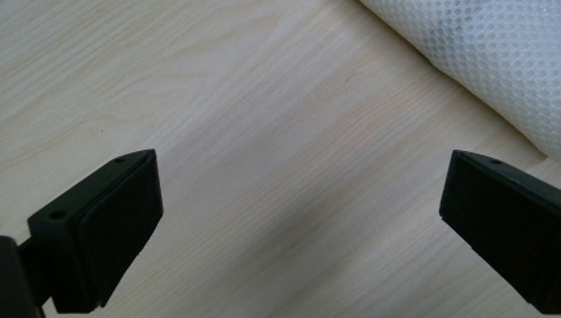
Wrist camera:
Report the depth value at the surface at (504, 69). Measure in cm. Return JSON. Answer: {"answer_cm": 14.2}
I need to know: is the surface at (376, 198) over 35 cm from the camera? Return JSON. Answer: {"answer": false}
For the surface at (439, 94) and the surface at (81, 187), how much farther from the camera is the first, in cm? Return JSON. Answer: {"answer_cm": 9.4}
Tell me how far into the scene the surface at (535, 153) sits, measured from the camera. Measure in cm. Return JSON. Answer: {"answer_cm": 15.4}
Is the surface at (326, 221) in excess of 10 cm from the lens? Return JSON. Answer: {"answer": true}
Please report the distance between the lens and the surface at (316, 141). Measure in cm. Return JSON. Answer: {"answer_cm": 16.1}
